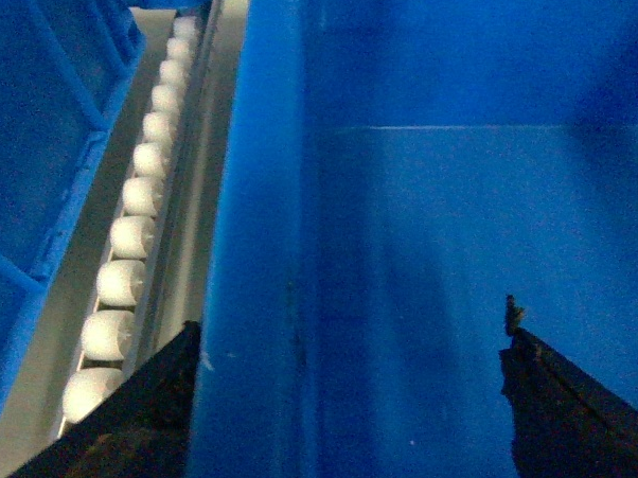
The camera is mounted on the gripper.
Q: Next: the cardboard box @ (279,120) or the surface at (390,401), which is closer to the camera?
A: not found
Q: Give the pixel coordinates of the white-roller metal shelf.
A: (127,260)
Q: dist the surface at (19,315) to the surface at (401,162)?
A: 0.254m
Q: From this vantage point, how far off is the surface at (564,290)?
A: 0.243m
